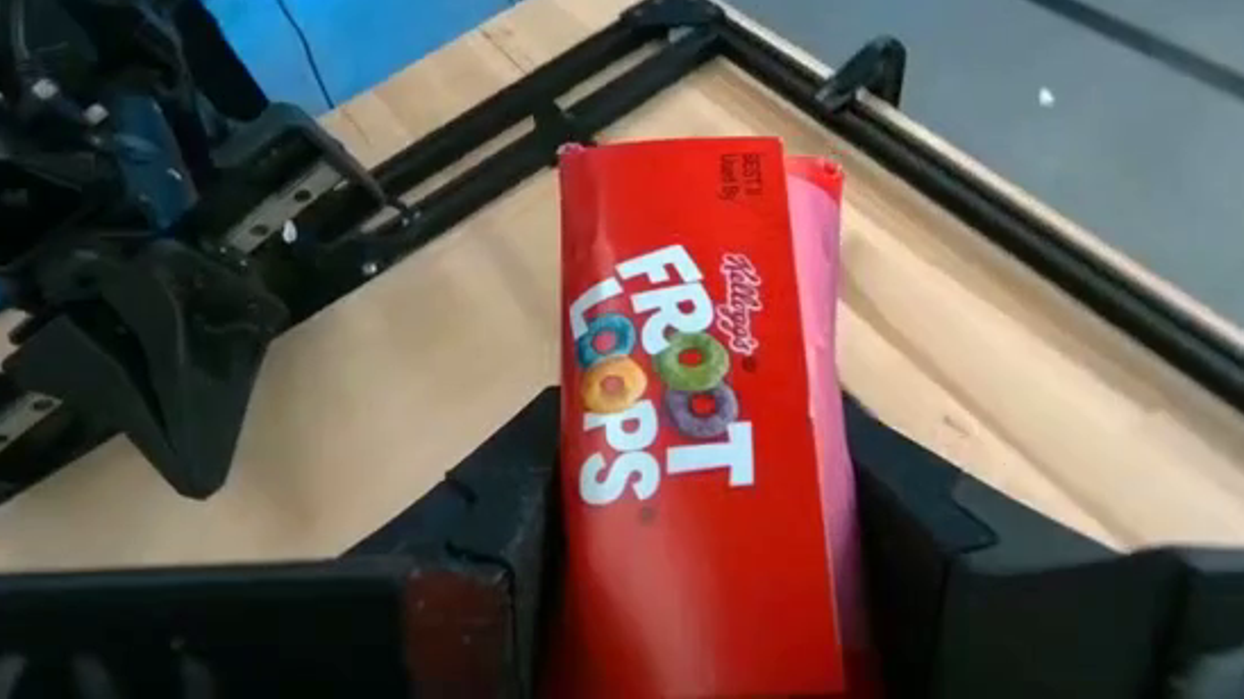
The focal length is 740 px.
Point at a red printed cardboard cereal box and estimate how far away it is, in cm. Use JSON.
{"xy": [700, 575], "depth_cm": 7.0}
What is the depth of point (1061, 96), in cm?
165.6
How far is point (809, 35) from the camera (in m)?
1.922
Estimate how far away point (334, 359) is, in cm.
29.6
